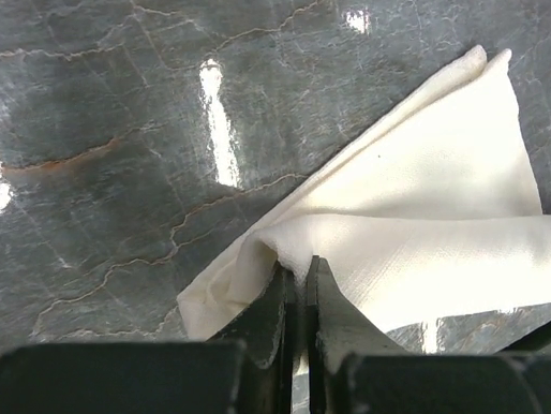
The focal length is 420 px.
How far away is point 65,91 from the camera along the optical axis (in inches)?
4.69

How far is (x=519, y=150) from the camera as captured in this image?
209mm

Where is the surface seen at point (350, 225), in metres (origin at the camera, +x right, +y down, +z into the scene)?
(0.029, 0.007, 0.164)

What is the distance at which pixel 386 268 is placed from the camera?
0.158 metres

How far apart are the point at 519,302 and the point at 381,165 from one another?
105 mm

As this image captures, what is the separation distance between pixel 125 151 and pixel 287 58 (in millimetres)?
61

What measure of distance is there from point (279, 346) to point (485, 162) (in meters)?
0.168

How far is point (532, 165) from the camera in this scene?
0.223 meters

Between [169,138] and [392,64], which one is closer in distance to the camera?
[169,138]

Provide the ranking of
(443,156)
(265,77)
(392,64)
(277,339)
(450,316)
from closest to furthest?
1. (277,339)
2. (265,77)
3. (392,64)
4. (443,156)
5. (450,316)

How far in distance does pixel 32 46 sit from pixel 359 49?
10.3 cm

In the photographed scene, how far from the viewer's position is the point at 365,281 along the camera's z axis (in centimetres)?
15.4

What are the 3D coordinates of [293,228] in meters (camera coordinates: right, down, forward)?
(0.006, 0.008, 0.149)

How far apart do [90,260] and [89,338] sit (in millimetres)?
29

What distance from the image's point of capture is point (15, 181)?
0.397ft

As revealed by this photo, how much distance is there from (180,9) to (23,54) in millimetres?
43

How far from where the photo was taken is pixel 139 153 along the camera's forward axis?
0.435 ft

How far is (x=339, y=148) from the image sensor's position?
16.4 centimetres

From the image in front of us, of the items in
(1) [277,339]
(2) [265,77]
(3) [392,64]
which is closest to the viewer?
(1) [277,339]

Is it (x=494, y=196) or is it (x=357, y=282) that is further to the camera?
(x=494, y=196)

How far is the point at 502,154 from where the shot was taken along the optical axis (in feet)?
0.668

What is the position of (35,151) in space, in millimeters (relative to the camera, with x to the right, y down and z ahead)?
(-66, -15, 121)

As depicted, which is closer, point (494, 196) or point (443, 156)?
point (443, 156)
